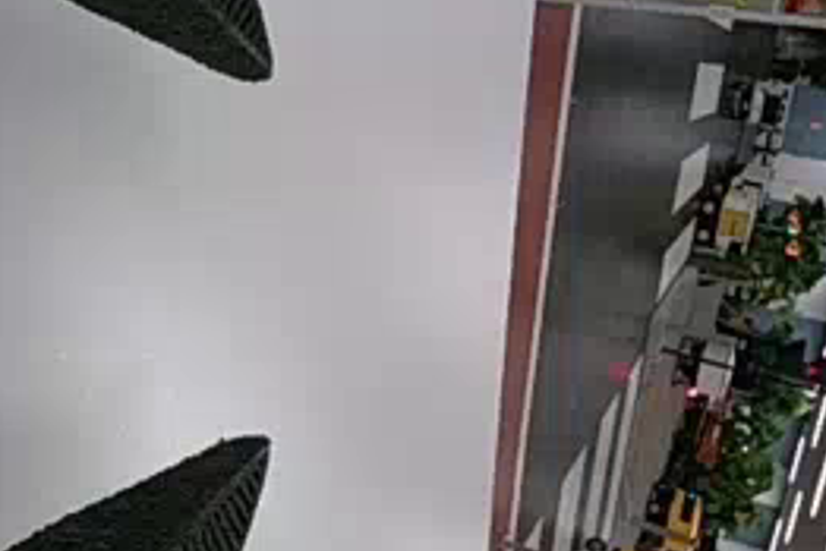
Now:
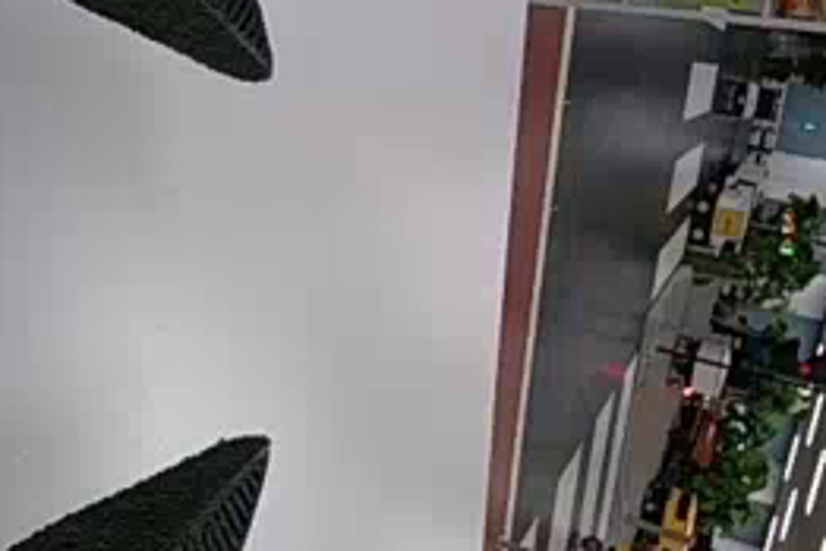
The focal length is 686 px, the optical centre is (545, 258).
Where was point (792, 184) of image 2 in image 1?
[798, 185]
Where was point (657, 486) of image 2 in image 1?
[661, 487]
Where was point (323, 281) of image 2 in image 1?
[326, 269]
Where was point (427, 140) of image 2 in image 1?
[433, 127]
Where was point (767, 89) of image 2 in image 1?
[772, 95]
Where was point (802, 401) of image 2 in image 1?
[807, 403]
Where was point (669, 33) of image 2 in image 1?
[677, 31]
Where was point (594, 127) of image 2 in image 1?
[600, 127]
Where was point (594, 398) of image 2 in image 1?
[598, 398]
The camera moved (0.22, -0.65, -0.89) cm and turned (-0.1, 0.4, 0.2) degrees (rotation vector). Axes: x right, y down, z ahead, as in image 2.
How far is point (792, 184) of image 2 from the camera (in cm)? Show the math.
Match in image 1: (798, 185)
Lens distortion: small
Without the rotation = (798, 185) rotated by (0.1, -0.4, -0.2) degrees = (792, 183)
Disparity in y = 183 − 184 = -1 px, too small to triangulate
Estimated depth ≈ 845.0 cm
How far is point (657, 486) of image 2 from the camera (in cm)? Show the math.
Match in image 1: (661, 487)
Lens distortion: small
Without the rotation = (661, 487) rotated by (0.1, -0.4, -0.2) degrees = (657, 485)
Disparity in y = 485 − 486 = -1 px, too small to triangulate
Estimated depth ≈ 857.9 cm
